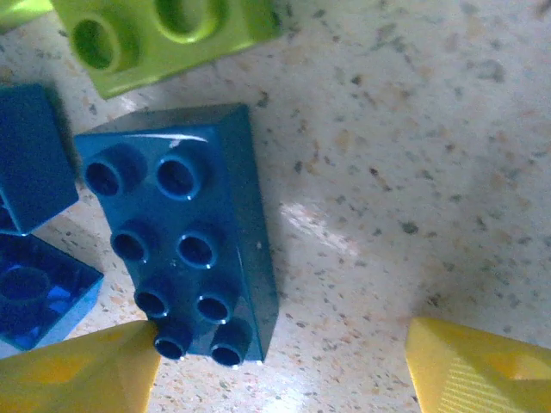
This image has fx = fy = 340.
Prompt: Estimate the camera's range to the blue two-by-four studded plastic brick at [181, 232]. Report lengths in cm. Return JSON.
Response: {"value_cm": 7.2}

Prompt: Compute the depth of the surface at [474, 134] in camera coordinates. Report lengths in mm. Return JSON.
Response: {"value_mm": 68}

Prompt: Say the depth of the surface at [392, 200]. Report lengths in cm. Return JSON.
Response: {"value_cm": 7.9}

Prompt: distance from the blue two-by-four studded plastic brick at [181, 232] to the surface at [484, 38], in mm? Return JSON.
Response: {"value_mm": 69}

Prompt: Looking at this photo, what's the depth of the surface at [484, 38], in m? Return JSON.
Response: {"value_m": 0.060}

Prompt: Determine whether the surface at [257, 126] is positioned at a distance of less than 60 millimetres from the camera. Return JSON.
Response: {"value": false}

